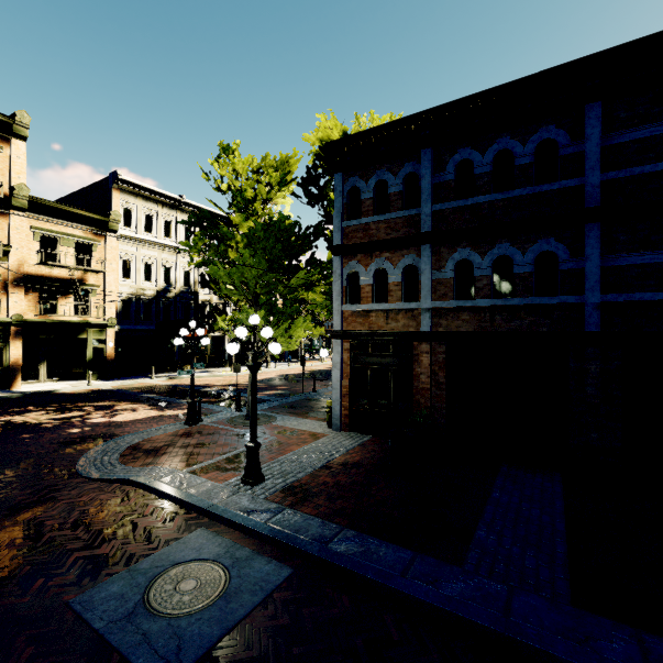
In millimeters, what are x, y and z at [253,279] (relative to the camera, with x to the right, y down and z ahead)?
(-2749, -1827, 12360)

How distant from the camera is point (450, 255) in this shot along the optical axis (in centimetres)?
1005

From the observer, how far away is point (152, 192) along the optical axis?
26.6 m

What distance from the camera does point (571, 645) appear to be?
3.76m

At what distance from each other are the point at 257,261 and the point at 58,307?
17.3 m

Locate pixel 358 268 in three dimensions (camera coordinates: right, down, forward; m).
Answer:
(0.90, -2.07, 11.56)

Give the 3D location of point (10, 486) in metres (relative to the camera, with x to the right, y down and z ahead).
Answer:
(-7.13, 3.44, 7.77)

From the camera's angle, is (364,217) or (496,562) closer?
(496,562)

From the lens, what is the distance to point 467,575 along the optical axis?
484 cm

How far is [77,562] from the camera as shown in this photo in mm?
5231

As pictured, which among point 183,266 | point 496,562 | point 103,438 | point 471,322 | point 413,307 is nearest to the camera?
point 496,562

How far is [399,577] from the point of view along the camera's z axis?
4.76 metres

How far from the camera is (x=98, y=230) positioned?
23250 mm

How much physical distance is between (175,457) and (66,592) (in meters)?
4.67

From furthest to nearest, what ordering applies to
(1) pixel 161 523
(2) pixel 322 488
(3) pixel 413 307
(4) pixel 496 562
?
(3) pixel 413 307
(2) pixel 322 488
(1) pixel 161 523
(4) pixel 496 562

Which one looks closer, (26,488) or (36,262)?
(26,488)

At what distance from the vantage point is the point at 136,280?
26009 mm

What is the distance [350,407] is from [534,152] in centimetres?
895

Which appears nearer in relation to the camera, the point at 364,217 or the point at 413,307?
the point at 413,307

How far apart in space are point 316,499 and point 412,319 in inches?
230

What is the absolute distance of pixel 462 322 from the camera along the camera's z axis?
32.3ft

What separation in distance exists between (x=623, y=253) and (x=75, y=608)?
11689 millimetres

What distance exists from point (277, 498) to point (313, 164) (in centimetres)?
1630
